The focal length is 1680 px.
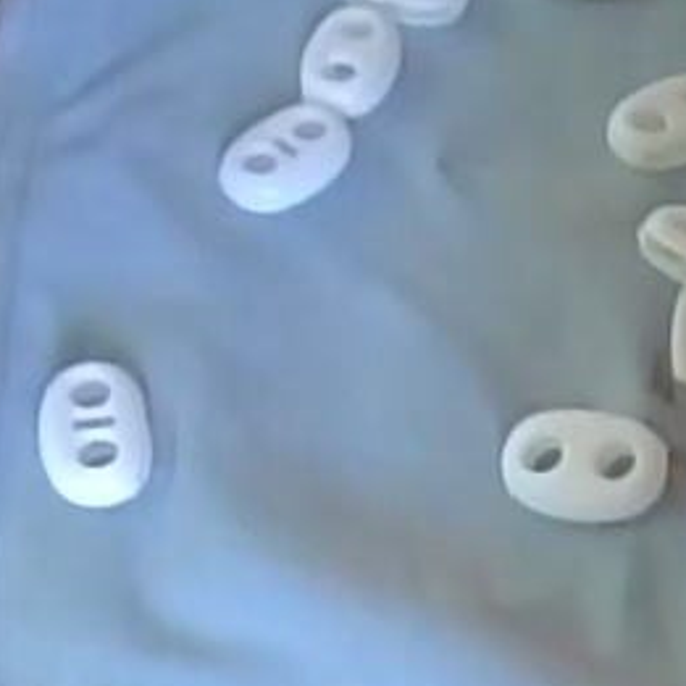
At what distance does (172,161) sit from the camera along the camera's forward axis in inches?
10.49

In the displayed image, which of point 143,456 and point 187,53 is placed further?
point 187,53

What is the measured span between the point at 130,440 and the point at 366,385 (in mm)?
35

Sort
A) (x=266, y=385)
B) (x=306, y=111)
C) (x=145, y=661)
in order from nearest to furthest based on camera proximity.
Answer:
(x=145, y=661)
(x=266, y=385)
(x=306, y=111)

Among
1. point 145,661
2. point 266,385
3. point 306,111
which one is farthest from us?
point 306,111

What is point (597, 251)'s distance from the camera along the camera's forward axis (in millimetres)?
252

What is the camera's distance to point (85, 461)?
0.230 meters

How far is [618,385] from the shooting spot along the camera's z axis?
23.7 centimetres

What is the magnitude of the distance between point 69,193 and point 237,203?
0.026 m

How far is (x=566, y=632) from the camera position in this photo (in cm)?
21.3

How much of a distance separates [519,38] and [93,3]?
7.2 cm

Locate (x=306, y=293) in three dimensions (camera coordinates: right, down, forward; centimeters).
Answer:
(-0.5, -0.7, 25.2)

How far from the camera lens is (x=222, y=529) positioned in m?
0.225

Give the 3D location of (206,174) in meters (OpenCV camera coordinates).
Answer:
(-0.022, -0.027, 0.266)

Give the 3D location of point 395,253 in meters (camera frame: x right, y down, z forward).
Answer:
(0.008, -0.014, 0.258)

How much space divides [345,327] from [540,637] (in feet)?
0.195

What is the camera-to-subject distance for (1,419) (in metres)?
0.237

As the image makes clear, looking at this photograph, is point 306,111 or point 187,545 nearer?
point 187,545

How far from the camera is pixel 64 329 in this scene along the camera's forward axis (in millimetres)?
249

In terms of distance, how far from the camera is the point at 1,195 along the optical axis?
0.261m

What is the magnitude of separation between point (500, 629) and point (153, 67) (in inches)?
4.66

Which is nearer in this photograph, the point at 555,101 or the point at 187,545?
the point at 187,545
